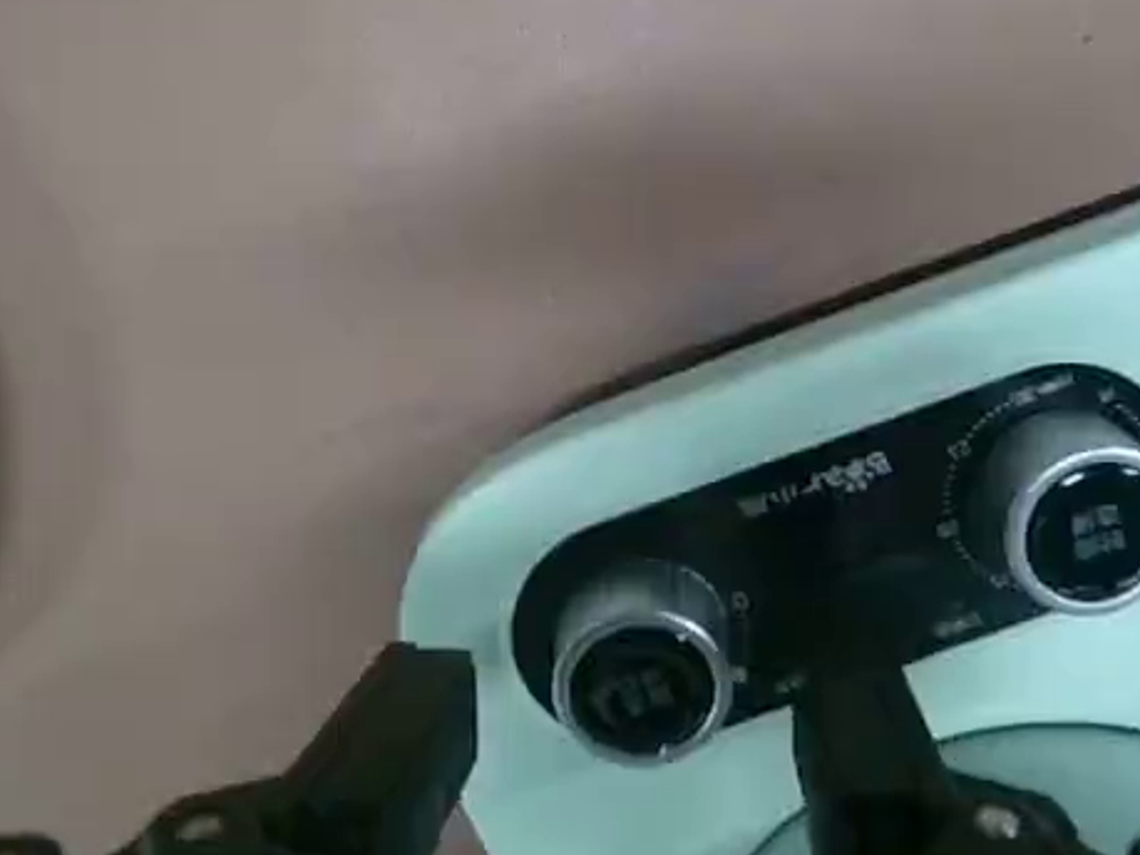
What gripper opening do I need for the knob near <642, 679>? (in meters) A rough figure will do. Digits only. 0.03
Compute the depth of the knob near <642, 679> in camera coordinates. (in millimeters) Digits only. 172
